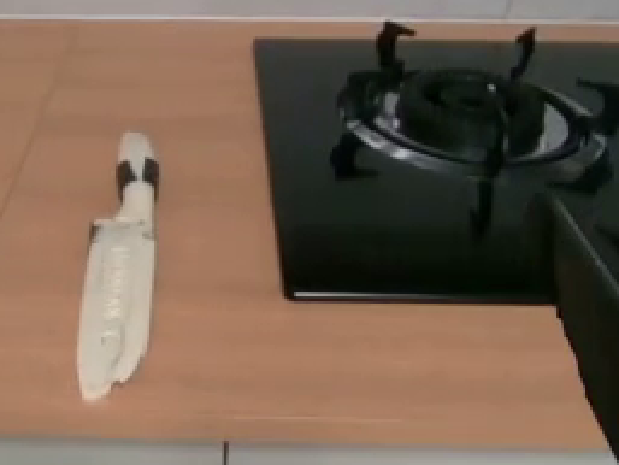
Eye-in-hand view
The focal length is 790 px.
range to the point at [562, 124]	689mm
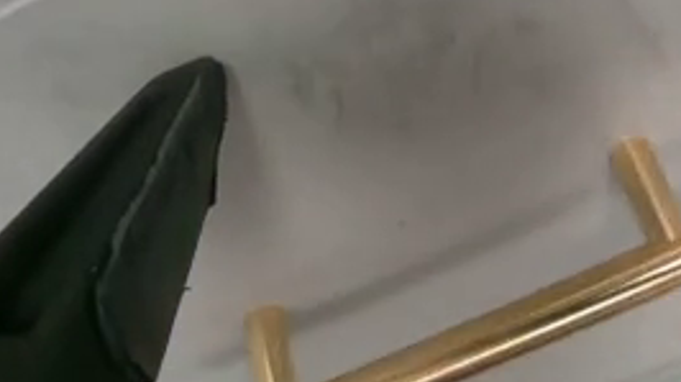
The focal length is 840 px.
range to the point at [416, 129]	164mm
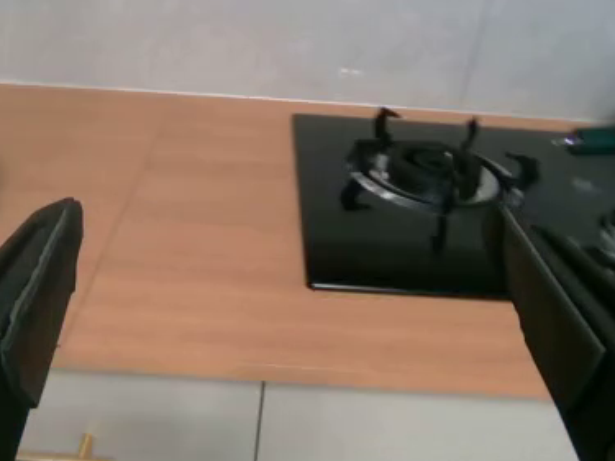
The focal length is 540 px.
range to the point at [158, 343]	410mm
